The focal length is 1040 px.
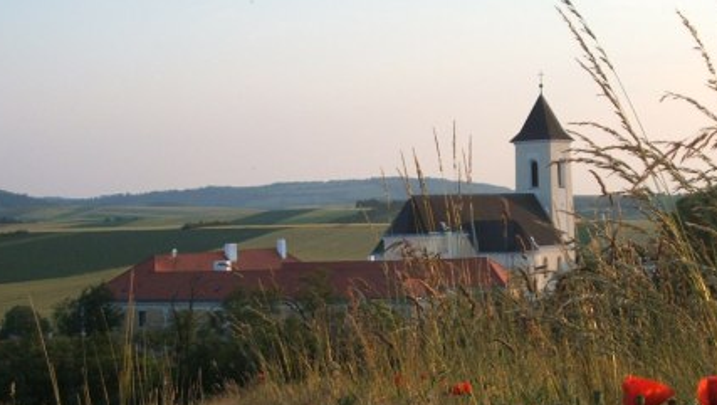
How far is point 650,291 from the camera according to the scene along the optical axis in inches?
123

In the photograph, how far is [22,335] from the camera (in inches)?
838

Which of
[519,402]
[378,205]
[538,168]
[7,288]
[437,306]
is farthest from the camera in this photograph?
[538,168]

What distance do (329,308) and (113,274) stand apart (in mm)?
47650

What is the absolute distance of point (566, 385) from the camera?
338cm

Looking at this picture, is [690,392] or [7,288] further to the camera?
[7,288]

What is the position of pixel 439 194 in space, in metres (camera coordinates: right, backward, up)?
(0.44, -5.66, 0.04)

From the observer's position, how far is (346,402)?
4323mm

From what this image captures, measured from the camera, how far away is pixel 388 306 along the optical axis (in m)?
5.26

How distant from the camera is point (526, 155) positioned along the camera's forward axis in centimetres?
6383

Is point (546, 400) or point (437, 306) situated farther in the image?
point (437, 306)

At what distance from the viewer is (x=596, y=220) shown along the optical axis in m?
3.72

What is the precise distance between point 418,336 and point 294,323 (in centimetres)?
246

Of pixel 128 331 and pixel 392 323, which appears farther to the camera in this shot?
pixel 392 323

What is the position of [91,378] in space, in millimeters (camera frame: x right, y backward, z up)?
(-3842, -15141, -2548)

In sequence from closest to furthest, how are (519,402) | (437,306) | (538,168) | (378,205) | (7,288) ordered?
(519,402) < (437,306) < (378,205) < (7,288) < (538,168)

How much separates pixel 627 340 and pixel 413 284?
1.67 metres

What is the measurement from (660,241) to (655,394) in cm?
108

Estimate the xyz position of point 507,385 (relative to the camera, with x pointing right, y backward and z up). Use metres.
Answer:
(0.51, -3.51, -0.62)

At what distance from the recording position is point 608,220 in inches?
139

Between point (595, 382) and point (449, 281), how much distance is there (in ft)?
6.68

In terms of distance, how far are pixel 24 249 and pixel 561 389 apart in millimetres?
61245

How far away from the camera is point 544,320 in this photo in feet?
10.2
